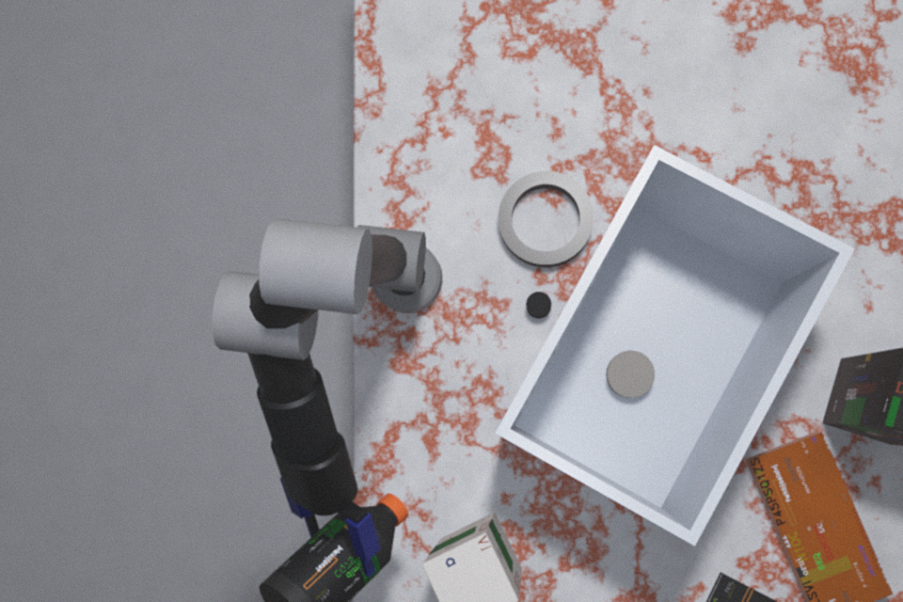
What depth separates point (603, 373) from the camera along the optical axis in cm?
113.9

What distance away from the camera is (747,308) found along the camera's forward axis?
44.62 inches

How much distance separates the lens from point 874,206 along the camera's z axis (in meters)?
1.137

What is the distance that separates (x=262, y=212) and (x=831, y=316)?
106.7 centimetres

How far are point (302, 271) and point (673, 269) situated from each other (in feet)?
1.896

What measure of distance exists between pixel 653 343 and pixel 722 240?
137mm

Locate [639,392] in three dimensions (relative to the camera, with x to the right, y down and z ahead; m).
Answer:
(0.203, 0.099, 1.113)

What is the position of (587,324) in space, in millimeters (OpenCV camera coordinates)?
(151, 27, 1146)

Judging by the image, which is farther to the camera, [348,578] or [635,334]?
[635,334]

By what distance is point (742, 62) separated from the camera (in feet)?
3.825

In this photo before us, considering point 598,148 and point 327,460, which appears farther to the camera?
point 598,148

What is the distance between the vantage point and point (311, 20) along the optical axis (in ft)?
6.201

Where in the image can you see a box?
(475, 564)

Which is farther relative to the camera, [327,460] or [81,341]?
[81,341]

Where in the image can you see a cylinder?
[630,374]

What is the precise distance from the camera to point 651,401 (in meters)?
1.131

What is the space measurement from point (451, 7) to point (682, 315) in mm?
445

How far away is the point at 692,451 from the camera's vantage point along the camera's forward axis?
111.4 cm

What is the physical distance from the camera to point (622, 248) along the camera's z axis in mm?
1152
